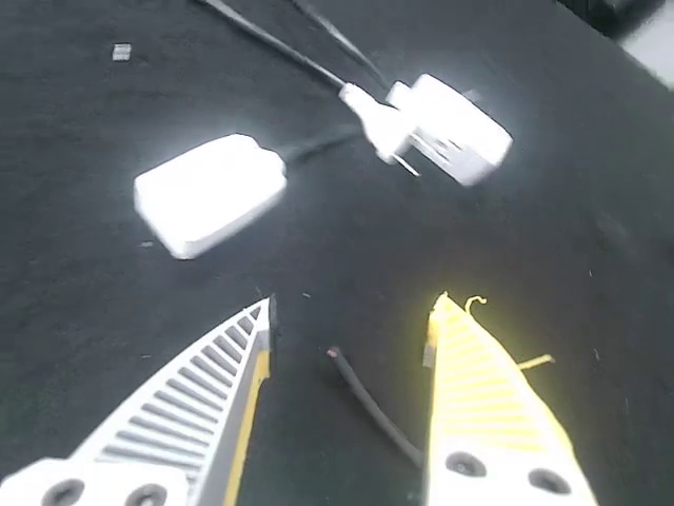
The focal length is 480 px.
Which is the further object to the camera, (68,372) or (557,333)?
(557,333)

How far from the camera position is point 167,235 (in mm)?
171

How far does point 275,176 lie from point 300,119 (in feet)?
0.163

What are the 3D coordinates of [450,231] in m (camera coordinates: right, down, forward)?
(0.060, -0.007, 0.228)

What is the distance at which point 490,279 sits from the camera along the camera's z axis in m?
0.224

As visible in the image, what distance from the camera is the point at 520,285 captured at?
22.9 cm

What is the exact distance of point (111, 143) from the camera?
0.189 m

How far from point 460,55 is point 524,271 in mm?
136

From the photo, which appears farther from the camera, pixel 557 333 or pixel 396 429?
pixel 557 333

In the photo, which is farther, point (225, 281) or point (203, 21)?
point (203, 21)

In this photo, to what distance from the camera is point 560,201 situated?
0.860 feet

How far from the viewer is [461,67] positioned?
28.1cm

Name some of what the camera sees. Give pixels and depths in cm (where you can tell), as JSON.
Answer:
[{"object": "white socket block", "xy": [212, 194], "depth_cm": 17.4}, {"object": "black cable", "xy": [369, 405]}, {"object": "small plug", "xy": [371, 111], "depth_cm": 22.3}]

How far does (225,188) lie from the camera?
0.580 feet

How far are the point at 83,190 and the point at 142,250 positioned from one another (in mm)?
32

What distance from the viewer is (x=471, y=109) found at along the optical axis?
22.1 centimetres

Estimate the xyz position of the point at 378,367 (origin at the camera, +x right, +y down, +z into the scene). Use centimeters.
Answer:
(2.1, 4.8, 18.8)
